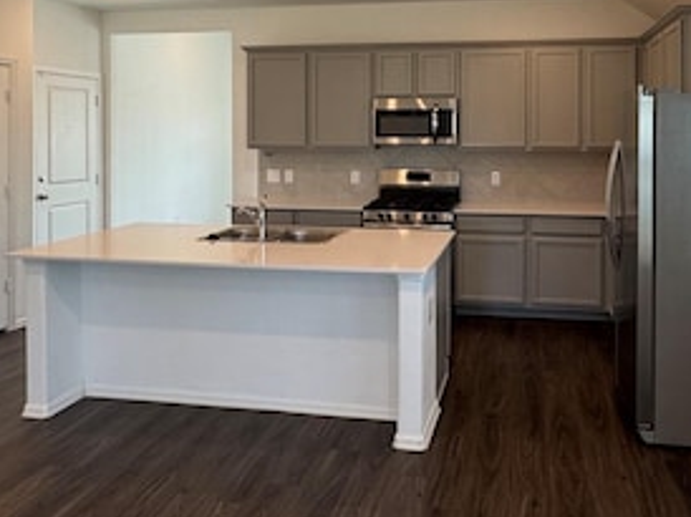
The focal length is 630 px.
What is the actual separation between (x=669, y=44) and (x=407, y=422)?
282 centimetres

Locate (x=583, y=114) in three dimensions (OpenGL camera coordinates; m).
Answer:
(1.96, 1.18, -4.86)

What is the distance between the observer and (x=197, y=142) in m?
7.75

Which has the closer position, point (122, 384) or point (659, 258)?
point (659, 258)

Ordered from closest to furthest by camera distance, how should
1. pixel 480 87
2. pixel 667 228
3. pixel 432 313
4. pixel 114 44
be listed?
1. pixel 667 228
2. pixel 432 313
3. pixel 480 87
4. pixel 114 44

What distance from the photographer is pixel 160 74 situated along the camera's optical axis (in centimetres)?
701

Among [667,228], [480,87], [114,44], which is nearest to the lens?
[667,228]

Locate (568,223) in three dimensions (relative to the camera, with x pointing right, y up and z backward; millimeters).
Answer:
(1782, 298, -4878)

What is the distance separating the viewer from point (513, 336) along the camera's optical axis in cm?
485

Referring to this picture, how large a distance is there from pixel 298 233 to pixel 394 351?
1.00m

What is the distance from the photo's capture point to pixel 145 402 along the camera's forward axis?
3962 millimetres

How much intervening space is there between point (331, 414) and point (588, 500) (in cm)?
140

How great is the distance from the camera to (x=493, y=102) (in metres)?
5.06

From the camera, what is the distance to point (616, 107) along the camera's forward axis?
15.7ft

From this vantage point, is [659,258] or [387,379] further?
[387,379]

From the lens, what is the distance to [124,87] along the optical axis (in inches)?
252

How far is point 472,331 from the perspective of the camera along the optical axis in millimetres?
5011

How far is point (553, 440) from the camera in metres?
3.28

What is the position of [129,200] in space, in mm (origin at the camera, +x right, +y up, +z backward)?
(-2132, 662, -6739)

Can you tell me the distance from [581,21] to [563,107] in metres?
0.80

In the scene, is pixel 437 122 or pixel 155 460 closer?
pixel 155 460

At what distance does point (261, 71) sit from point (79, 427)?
320cm

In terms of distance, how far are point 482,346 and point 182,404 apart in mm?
2031
